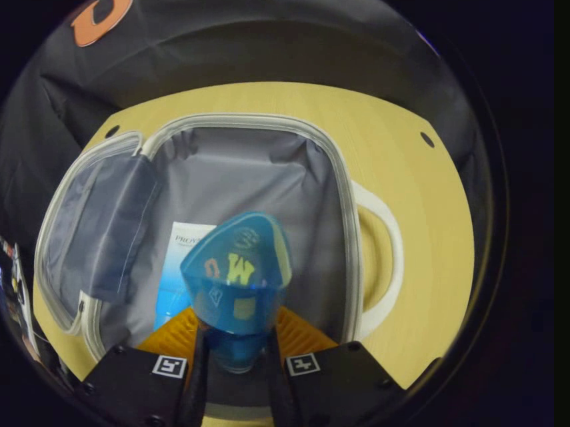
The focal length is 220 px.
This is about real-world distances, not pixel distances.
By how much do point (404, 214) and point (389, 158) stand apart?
0.119 m

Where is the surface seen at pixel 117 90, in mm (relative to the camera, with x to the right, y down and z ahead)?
(-348, -336, 310)

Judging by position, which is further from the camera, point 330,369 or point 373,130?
point 373,130

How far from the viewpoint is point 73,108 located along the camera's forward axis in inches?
10.32

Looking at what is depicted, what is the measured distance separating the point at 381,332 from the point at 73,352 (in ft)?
1.465

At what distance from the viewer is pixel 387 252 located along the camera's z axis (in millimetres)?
256

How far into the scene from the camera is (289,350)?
0.082m

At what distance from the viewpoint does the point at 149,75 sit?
33.0cm

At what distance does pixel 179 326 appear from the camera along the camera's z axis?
0.296 ft

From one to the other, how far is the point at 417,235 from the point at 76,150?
752 millimetres

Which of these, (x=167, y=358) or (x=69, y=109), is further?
(x=69, y=109)

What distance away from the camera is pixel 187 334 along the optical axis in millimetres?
84

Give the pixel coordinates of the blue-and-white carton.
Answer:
[175,260]

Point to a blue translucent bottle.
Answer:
[237, 268]

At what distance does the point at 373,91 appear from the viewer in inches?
19.58

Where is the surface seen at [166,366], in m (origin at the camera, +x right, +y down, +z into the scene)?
(-0.040, 0.067, 0.054)

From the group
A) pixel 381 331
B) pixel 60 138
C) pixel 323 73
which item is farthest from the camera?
pixel 323 73

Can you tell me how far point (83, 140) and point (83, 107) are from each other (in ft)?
0.361

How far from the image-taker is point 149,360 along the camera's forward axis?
5.4 centimetres
